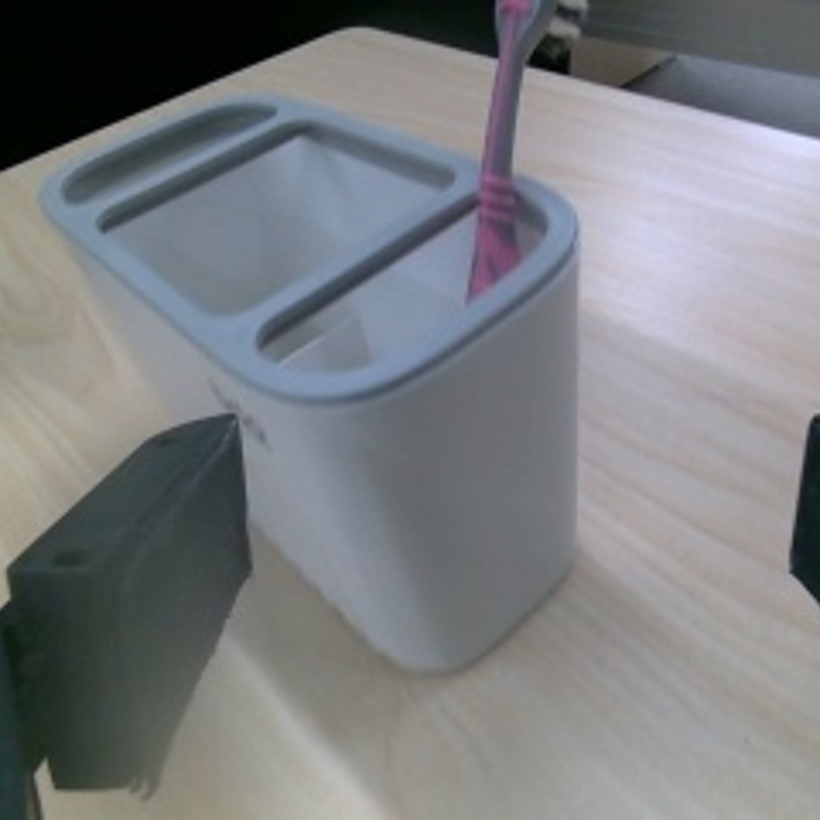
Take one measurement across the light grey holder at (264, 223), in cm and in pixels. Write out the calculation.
Real size ≈ 17.5 cm
Opposite edges: (226, 101), (558, 577)
Apparent size = sqrt((558 - 226)^2 + (577 - 101)^2) = 580 px
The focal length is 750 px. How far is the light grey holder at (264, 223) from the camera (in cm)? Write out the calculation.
Depth = focal length * real size / apparent size = 750 * 17.5 / 580 = 22.6 cm
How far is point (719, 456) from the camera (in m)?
0.246
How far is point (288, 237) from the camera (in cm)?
24.8
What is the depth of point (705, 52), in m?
1.506
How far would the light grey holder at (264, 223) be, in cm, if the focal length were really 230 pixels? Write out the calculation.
Depth = focal length * real size / apparent size = 230 * 17.5 / 580 = 6.9 cm
